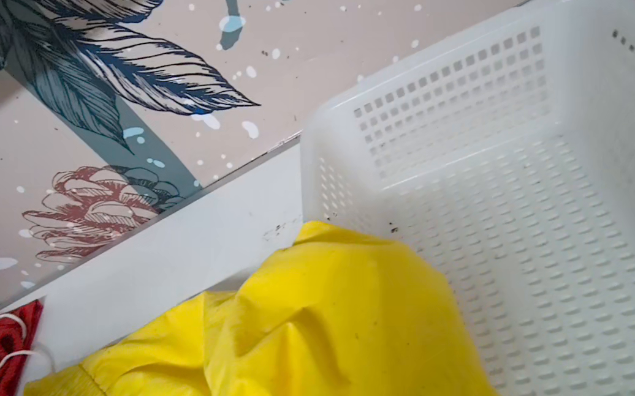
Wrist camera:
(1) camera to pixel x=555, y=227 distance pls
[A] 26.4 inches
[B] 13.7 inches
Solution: B
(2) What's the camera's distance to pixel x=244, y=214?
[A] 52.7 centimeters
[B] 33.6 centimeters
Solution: A
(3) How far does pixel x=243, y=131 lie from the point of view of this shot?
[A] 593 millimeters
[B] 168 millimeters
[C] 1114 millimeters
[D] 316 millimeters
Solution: A
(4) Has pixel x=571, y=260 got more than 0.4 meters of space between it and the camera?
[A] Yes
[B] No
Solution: B
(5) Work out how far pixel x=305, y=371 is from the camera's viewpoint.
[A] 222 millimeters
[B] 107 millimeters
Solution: A
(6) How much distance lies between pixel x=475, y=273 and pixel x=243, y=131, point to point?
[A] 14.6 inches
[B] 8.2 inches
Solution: A
